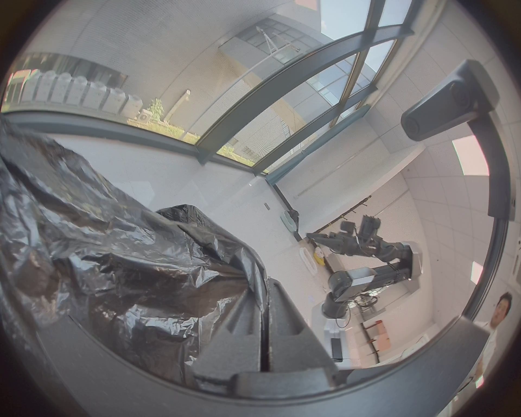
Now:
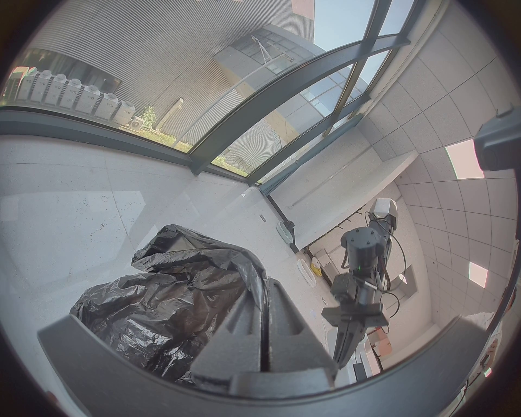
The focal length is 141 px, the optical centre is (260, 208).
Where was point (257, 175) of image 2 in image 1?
[263, 165]
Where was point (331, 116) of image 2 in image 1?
[337, 106]
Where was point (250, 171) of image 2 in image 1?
[257, 161]
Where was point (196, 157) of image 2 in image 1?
[203, 147]
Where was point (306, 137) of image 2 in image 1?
[312, 127]
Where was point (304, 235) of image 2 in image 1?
[308, 224]
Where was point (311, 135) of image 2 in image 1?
[317, 125]
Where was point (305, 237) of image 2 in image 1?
[308, 226]
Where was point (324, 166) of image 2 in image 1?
[331, 156]
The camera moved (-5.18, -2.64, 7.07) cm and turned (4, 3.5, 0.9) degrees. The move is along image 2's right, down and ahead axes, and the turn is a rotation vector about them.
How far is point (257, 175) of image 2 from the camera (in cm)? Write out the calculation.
Match in image 1: (263, 165)
Lens distortion: small
Without the rotation = (263, 165) rotated by (-4, -3.5, -0.9) degrees = (254, 176)
Disparity in x = 254 - 257 = -3 px, too small to triangulate
Depth by eye ~ 232.4 cm
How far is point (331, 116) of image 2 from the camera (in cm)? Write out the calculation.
Match in image 1: (337, 106)
Lens distortion: too large to triangulate
Depth by eye ~ 199.0 cm
